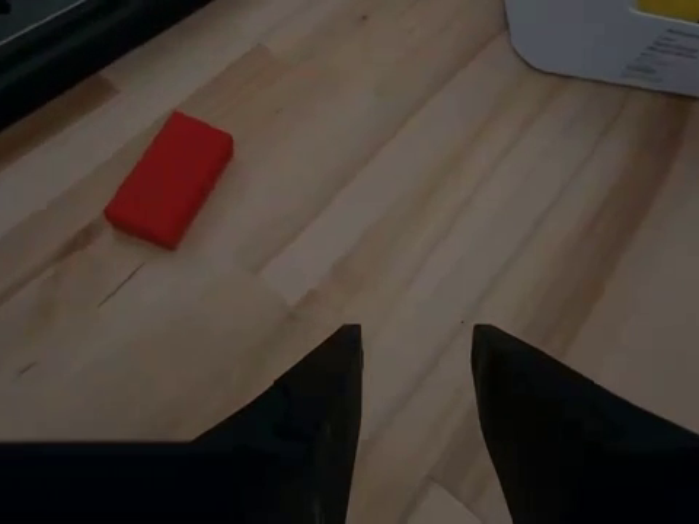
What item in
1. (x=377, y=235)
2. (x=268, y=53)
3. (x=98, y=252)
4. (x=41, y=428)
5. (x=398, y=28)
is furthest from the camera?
(x=398, y=28)

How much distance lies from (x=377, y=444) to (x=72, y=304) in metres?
0.14

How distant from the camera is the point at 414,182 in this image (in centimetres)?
25.6

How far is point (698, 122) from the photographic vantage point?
315 mm

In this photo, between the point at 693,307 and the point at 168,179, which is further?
the point at 693,307

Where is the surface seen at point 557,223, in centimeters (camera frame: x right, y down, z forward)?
(11.9, -2.2, 26.3)

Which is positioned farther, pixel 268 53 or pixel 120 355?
pixel 268 53

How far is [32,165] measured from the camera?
0.733ft

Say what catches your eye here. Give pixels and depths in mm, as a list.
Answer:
- red bar block (169, 178): 216 mm

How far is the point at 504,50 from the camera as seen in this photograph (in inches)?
12.05

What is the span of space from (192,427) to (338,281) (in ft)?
0.29

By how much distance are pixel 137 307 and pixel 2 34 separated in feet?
0.50

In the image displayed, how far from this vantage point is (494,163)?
270 millimetres

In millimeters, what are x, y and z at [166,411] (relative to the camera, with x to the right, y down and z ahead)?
(-74, 61, 196)

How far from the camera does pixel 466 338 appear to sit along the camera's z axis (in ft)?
0.75

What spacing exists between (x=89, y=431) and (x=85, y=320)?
0.148 feet

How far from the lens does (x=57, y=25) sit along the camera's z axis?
23.3 cm

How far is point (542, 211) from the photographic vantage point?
0.866 feet
